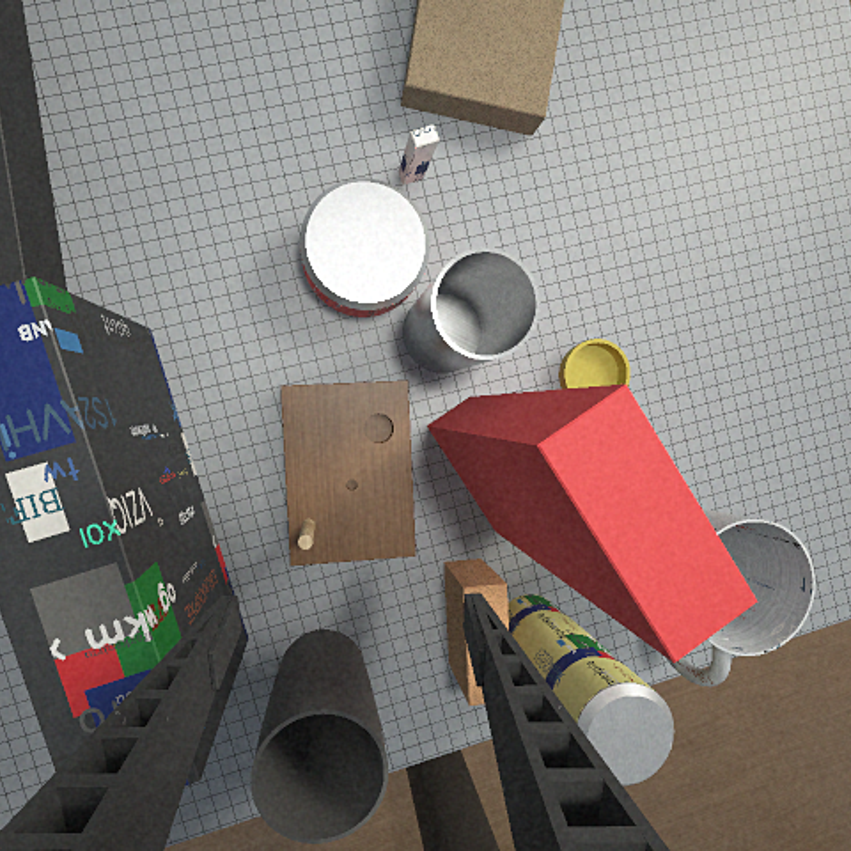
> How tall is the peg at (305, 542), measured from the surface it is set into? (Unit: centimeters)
4.6
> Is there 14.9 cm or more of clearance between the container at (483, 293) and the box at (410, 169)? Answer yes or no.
No.
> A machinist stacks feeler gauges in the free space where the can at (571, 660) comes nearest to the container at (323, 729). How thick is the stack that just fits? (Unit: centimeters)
9.3
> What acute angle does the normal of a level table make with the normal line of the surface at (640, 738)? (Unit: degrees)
0
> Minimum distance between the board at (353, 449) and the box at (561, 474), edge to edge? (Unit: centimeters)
1.4
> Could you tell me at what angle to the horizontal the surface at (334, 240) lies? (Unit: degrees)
0
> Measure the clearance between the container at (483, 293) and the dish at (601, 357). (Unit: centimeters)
6.2
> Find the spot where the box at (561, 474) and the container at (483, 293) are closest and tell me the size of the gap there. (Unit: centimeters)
2.1
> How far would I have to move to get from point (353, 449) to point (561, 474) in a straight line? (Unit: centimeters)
20.0
